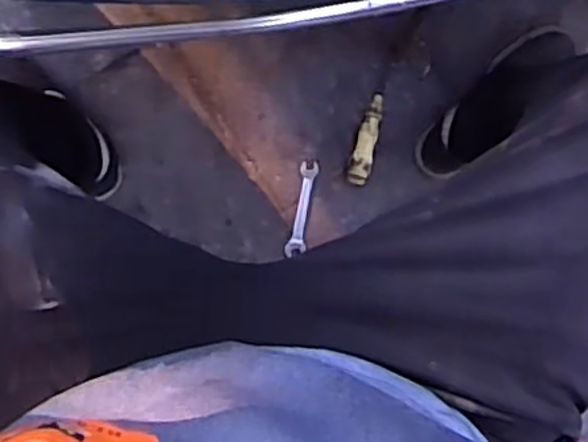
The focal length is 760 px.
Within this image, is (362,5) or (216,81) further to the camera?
(216,81)

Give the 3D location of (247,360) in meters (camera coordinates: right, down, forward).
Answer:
(-0.031, 0.094, 0.511)

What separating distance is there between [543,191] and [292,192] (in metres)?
0.541

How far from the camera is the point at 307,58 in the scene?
1.099 m

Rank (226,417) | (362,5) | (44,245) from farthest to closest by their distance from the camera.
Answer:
(362,5), (44,245), (226,417)

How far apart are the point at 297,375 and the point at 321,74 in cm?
68.8

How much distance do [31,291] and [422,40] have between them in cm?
69.0

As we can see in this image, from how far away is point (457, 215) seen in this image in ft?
1.997

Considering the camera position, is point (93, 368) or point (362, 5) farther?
point (362, 5)

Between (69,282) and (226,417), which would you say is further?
(69,282)

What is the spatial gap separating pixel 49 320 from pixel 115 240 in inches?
3.09

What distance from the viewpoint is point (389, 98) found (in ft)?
3.579

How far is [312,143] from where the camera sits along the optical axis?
109.5 centimetres

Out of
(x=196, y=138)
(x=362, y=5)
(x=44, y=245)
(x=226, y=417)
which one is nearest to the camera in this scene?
(x=226, y=417)

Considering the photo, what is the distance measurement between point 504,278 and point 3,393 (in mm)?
393

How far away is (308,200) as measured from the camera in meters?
1.092

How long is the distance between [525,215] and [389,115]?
1.714 feet

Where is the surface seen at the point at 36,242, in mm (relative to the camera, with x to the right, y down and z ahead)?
(-195, 17, 572)

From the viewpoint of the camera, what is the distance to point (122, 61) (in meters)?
1.063

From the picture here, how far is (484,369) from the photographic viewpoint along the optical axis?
600 millimetres

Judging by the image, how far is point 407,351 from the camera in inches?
23.27

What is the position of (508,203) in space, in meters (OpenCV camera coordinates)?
(0.167, -0.014, 0.599)

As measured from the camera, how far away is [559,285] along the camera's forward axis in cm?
58.7
